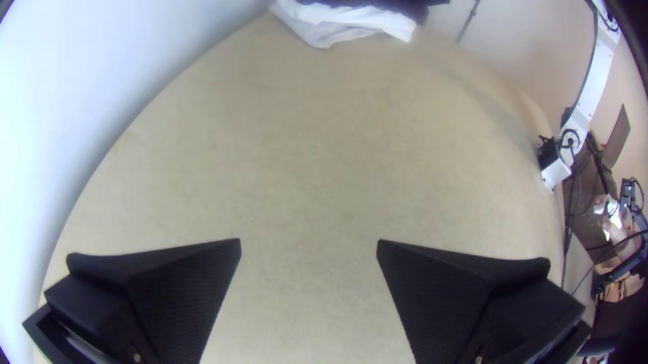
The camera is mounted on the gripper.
**Estimate the camera's range to the spot at (336,220).
[A] 46.1 cm [B] 22.8 cm [C] 11.3 cm**
[B]

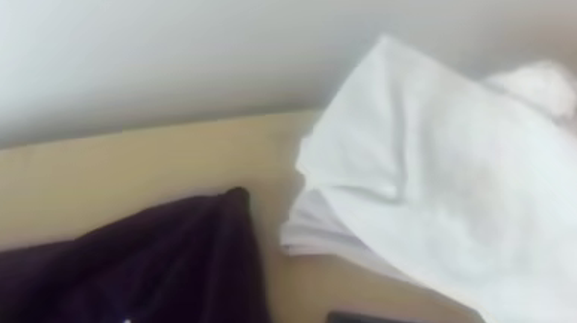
**Estimate the camera's range to the spot at (133,270).
[A] 72.5 cm [B] 36.7 cm**
[B]

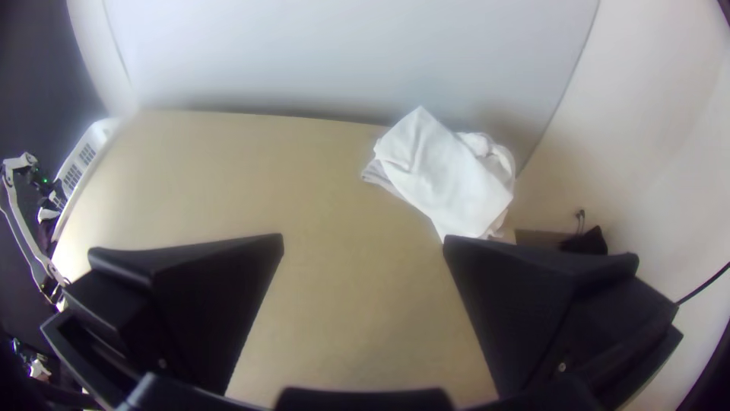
**Estimate the camera's range to the spot at (390,252).
[A] 43.1 cm [B] 21.3 cm**
[A]

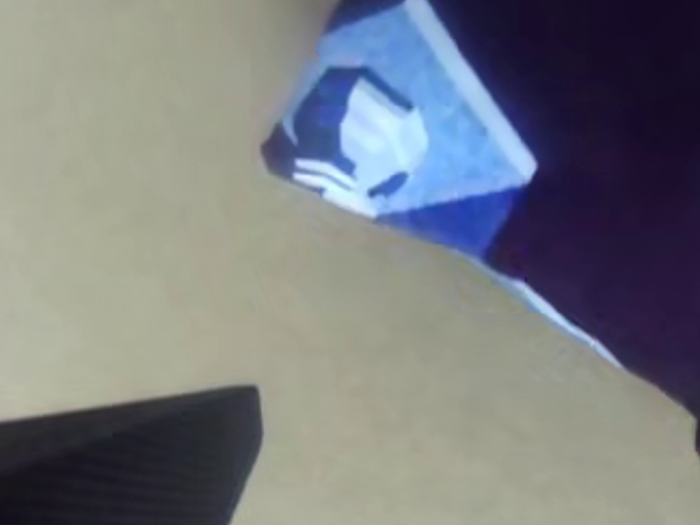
**Estimate the camera's range to the spot at (312,221).
[A] 41.8 cm [B] 83.2 cm [C] 21.0 cm**
[C]

